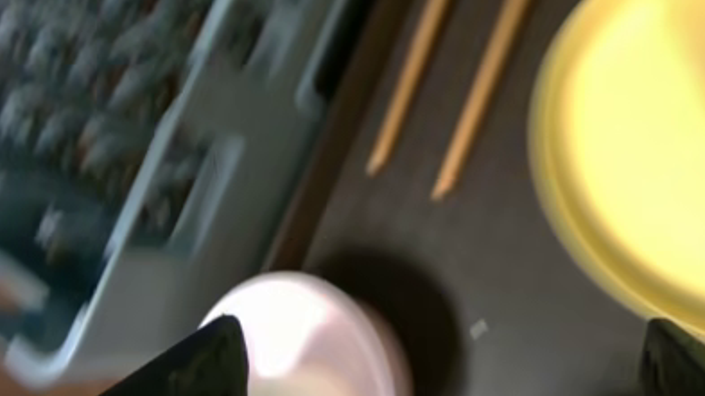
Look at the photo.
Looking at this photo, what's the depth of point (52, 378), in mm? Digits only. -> 283
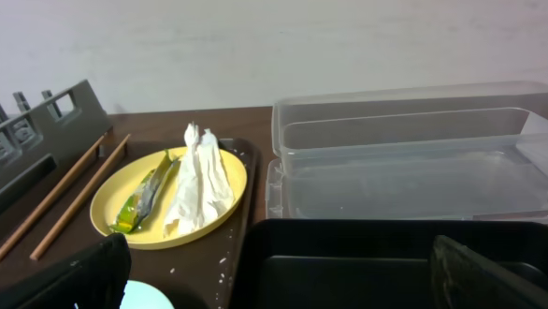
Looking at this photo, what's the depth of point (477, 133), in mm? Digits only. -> 387
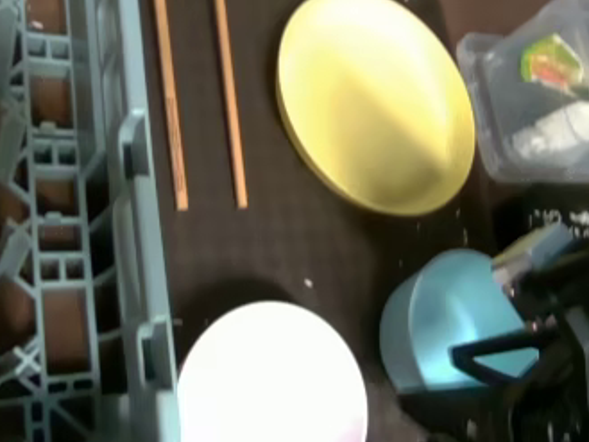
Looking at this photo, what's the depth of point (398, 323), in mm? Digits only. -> 390
